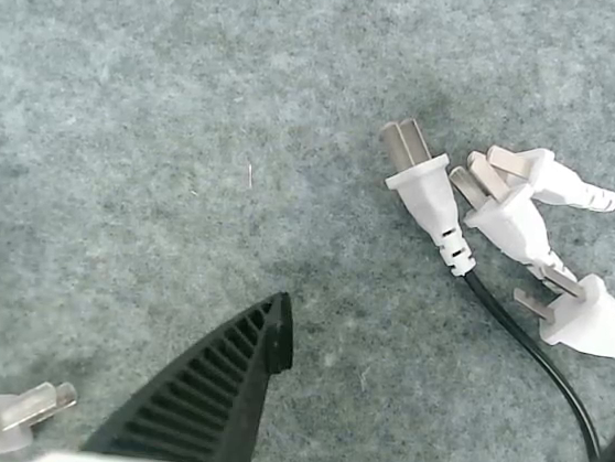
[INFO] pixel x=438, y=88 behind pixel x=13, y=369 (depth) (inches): 1.4
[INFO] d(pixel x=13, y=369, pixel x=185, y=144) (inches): 3.3
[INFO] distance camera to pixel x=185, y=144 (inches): 6.7
